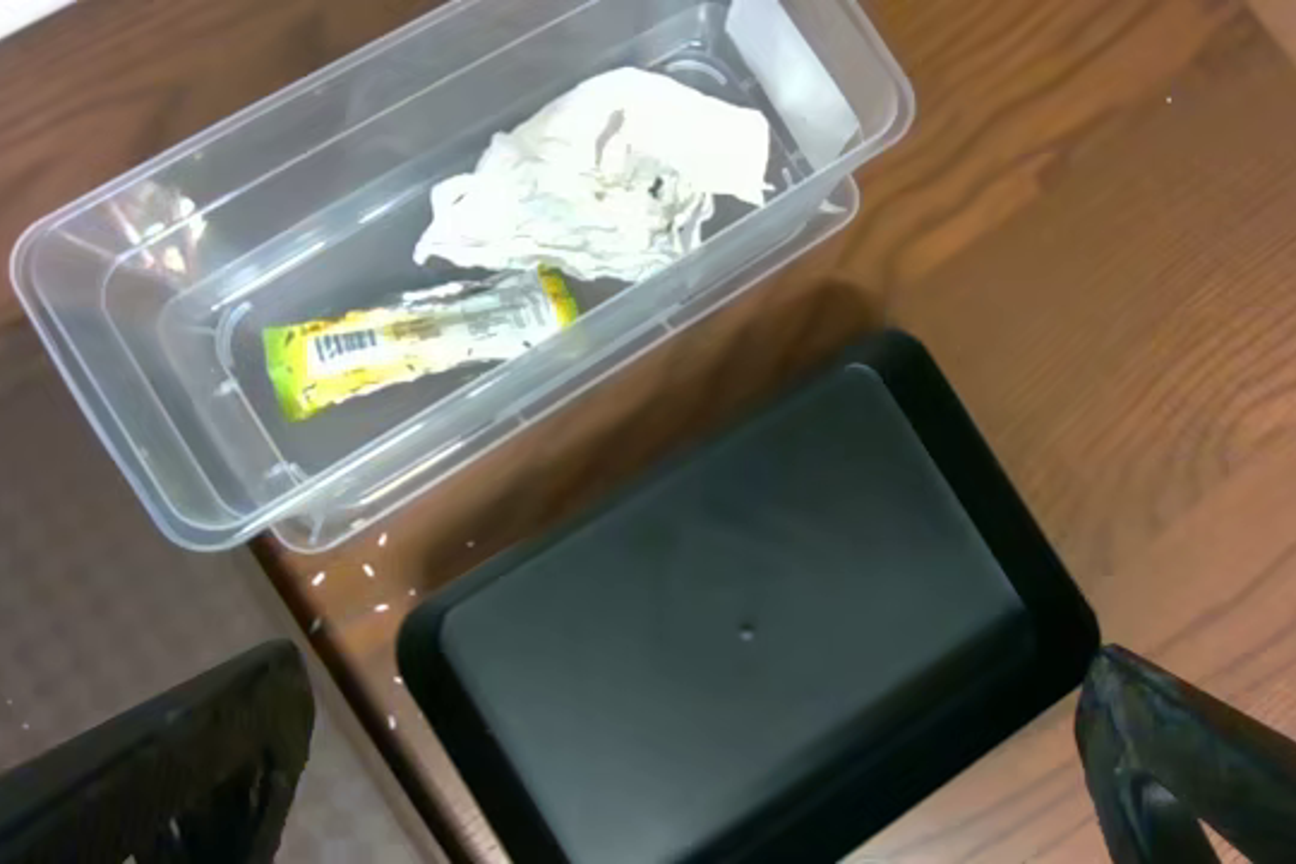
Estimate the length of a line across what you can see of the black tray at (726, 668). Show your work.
Physical size ≈ 28.1 cm
Opposite edges: (487, 817), (1016, 495)
Apparent size = sqrt((1016 - 487)^2 + (817 - 495)^2) = 619 px
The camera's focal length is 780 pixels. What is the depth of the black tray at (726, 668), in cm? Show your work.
Distance = focal length * physical size / apparent size = 780 * 28.1 / 619 = 35.4 cm
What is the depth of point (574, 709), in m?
0.361
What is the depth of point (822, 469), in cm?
38.6
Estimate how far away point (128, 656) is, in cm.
34.5
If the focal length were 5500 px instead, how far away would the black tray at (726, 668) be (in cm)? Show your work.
Distance = focal length * physical size / apparent size = 5500 * 28.1 / 619 = 249.7 cm
